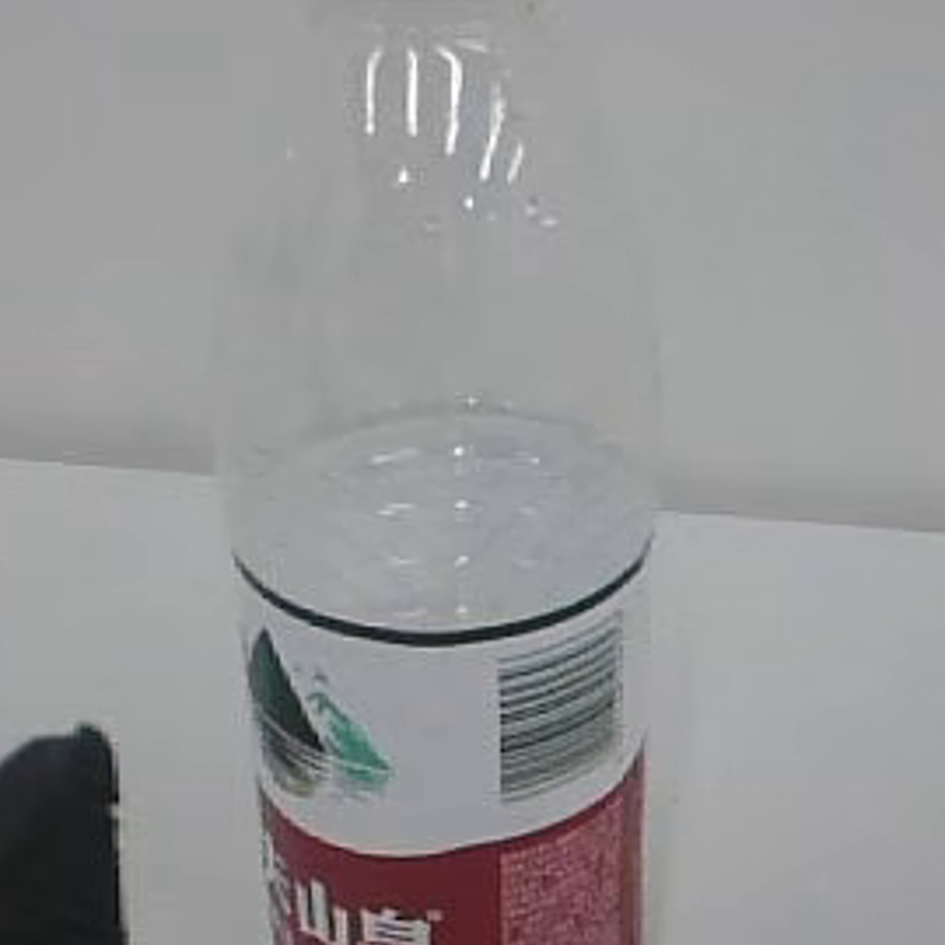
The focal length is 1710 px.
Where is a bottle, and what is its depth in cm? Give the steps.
Location: (439, 369)
Opposite edges: (230, 520), (654, 528)
Span in the image = sqrt((654 - 230)**2 + (528 - 520)**2) = 424 px
Actual span ~ 5.9 cm
Depth = focal length * actual span / span in the image = 1710 * 5.9 / 424 = 23.8 cm
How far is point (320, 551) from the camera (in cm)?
22.7
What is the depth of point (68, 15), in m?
0.475
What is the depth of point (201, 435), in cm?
53.5
